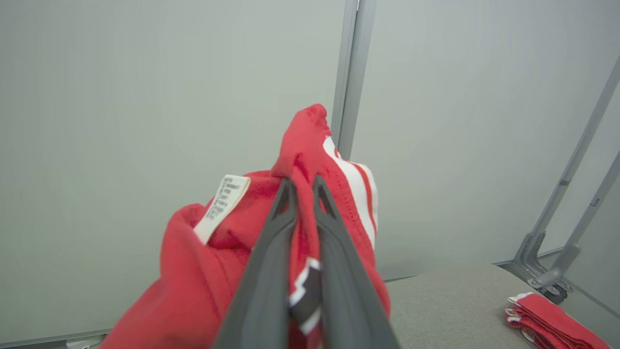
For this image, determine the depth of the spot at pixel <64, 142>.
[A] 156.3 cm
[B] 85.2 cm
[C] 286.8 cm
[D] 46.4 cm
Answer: [D]
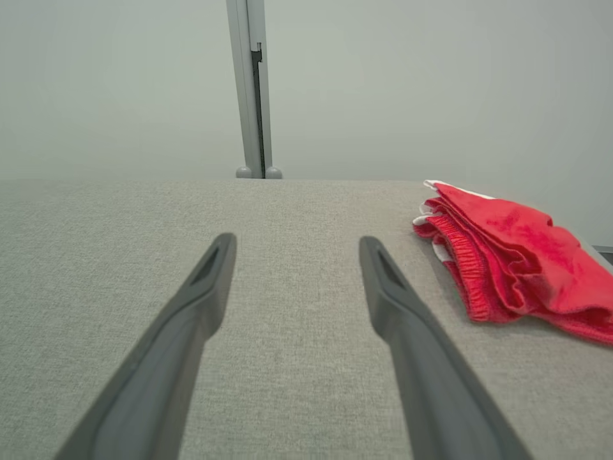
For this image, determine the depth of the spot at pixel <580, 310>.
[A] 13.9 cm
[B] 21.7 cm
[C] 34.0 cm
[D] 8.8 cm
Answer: [B]
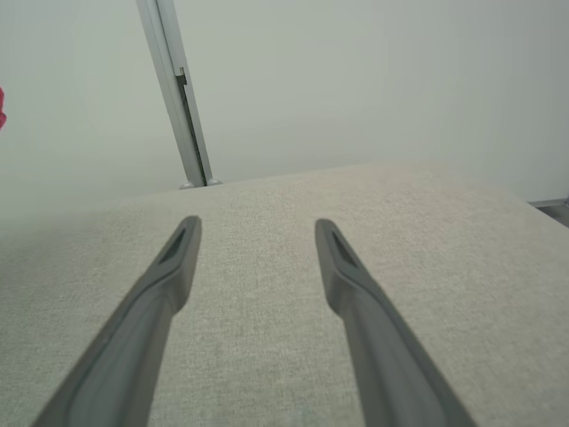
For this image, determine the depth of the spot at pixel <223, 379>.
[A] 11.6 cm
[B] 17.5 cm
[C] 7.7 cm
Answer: [B]
